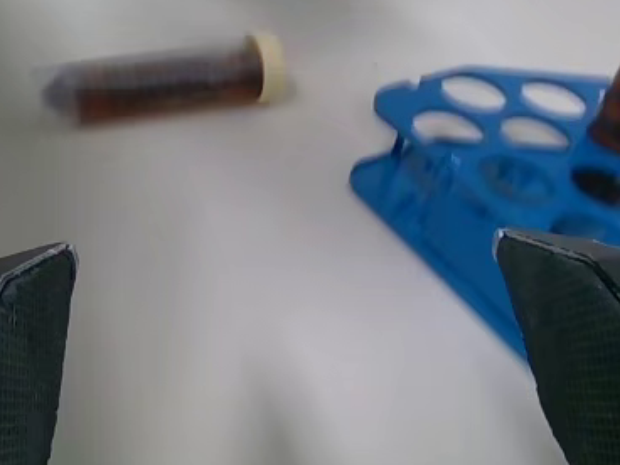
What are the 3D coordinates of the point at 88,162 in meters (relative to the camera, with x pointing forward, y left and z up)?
(0.273, 0.093, 0.030)

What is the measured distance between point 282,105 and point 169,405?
0.178m

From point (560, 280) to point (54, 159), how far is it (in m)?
0.231

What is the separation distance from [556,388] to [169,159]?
0.726 feet

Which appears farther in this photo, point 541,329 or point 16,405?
point 541,329

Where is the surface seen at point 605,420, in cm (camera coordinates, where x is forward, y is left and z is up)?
(8.0, -3.4, -2.2)

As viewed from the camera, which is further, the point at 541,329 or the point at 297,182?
the point at 297,182

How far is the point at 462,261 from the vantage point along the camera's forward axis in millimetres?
258

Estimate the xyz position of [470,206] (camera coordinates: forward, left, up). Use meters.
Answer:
(0.249, -0.057, 0.009)

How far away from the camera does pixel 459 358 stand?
9.43 inches

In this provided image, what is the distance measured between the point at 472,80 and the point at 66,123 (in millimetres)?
180

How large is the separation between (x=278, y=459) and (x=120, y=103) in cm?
17.3

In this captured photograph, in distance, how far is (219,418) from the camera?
200 mm

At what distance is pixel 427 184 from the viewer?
28.4cm

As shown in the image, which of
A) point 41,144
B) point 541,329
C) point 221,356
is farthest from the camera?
point 41,144

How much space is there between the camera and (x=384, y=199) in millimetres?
289

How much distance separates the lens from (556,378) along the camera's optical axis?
9.2 centimetres

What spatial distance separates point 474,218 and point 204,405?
11.7cm

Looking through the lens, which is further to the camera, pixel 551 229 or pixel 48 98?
pixel 48 98

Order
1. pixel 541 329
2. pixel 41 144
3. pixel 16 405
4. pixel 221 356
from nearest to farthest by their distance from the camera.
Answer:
1. pixel 16 405
2. pixel 541 329
3. pixel 221 356
4. pixel 41 144

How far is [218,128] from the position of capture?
0.308 meters

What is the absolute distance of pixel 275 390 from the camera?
21.2 centimetres

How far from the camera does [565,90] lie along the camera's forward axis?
310 millimetres
